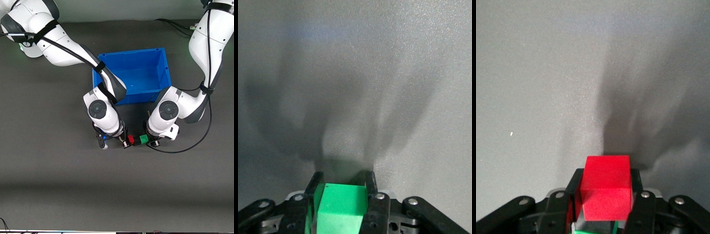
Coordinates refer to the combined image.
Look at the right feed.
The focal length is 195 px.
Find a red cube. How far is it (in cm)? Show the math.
Position in the image: (606, 187)
Endpoints: (605, 155), (606, 220)
Size in the image = √((606 − 605)² + (220 − 155)²) = 65 px
Physical size ≈ 4.6 cm
Depth = focal length × physical size ÷ size in the image = 195 × 4.6 ÷ 65 = 13.8 cm
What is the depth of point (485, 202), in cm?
23.7
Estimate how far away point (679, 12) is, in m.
0.13
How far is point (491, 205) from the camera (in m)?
0.24
